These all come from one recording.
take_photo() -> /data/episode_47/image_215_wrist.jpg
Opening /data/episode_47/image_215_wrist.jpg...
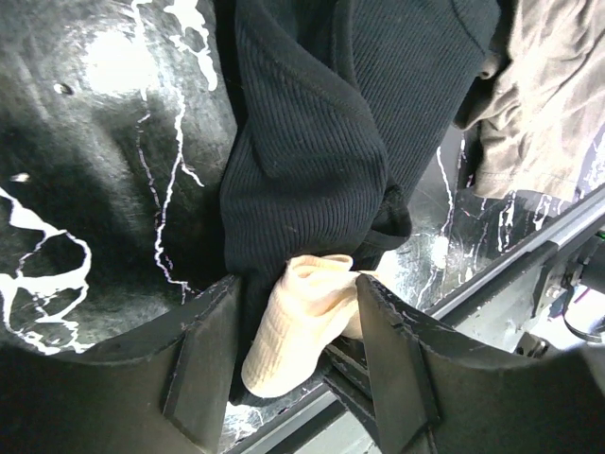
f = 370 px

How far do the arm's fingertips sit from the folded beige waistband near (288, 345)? 3.0 cm, roughly.
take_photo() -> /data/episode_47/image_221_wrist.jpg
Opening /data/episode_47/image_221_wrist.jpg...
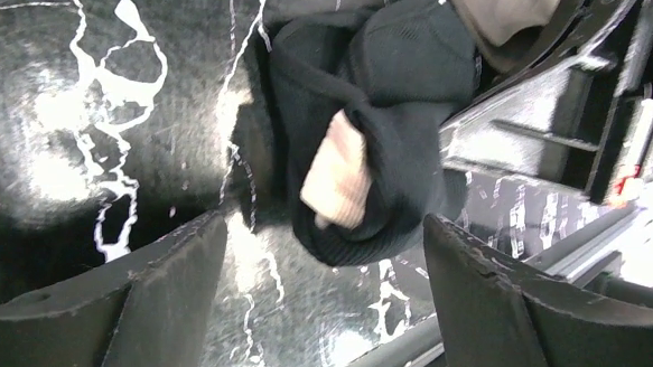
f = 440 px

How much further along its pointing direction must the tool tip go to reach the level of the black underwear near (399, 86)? The black underwear near (399, 86): 6.8 cm.
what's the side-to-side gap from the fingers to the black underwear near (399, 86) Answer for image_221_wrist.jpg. My estimate is 3.2 cm right.
